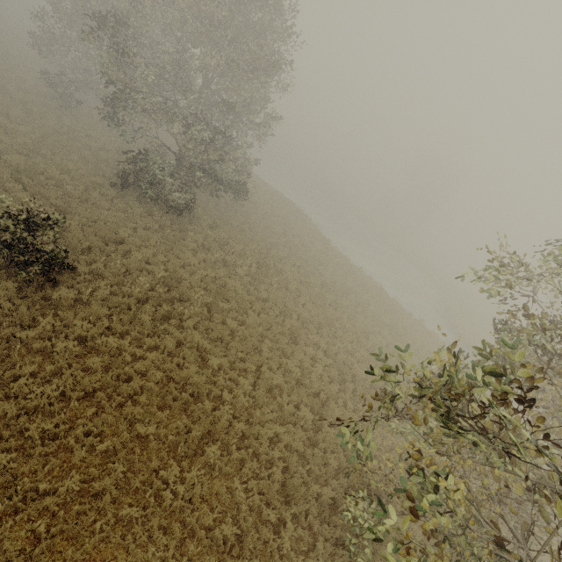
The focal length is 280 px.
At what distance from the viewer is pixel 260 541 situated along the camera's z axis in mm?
7441

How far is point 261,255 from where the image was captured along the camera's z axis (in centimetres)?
2031

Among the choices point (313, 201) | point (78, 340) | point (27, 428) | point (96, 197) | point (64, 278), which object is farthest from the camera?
point (313, 201)

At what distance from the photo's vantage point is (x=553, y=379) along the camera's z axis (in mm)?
5008

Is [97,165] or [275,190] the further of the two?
[275,190]

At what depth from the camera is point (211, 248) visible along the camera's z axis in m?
17.9

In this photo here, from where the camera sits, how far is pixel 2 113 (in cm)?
1783

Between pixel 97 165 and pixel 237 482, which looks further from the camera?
pixel 97 165

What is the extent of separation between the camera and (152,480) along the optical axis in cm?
726

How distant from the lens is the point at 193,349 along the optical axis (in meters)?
11.1

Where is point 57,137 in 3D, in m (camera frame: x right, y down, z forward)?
(-15.16, -9.74, 19.06)

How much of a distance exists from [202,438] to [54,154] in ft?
65.0

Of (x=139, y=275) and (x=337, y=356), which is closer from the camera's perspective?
(x=139, y=275)

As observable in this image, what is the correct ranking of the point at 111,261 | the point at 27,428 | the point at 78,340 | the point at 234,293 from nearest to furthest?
the point at 27,428
the point at 78,340
the point at 111,261
the point at 234,293

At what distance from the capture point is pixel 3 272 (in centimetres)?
987

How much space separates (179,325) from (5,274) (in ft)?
20.2

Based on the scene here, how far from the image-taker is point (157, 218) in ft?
56.4

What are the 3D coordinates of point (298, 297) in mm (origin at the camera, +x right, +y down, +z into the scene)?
(1170, 1110, 19203)

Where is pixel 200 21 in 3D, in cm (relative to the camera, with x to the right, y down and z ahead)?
(-395, -1274, 1380)

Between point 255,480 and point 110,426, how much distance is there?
175 inches
